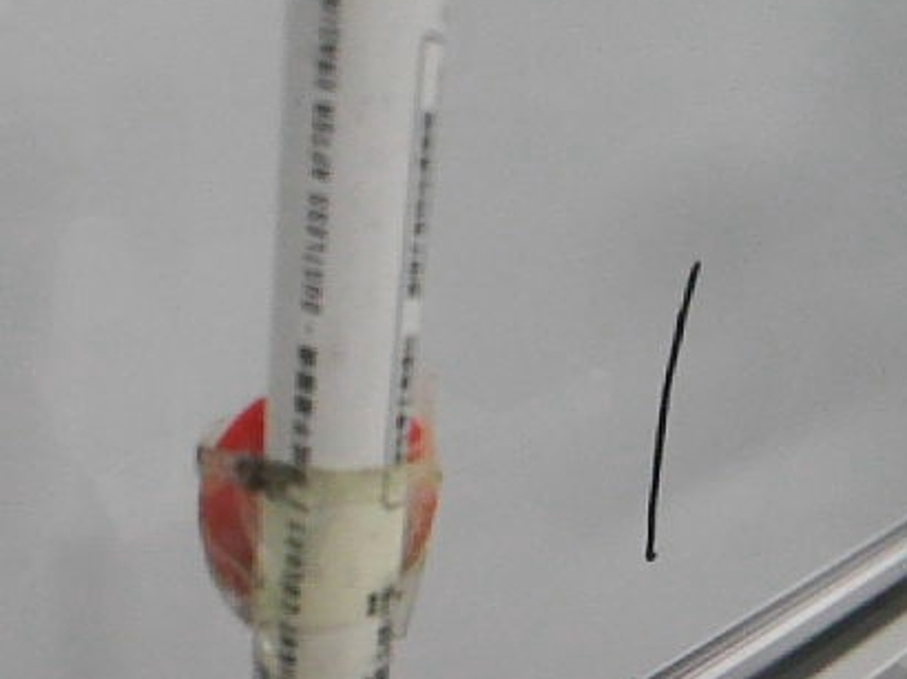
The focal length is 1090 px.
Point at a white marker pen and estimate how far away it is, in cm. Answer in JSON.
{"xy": [366, 43], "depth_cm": 9.2}
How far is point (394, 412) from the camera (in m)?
0.103
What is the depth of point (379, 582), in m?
0.108
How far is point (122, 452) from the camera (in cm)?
17.4
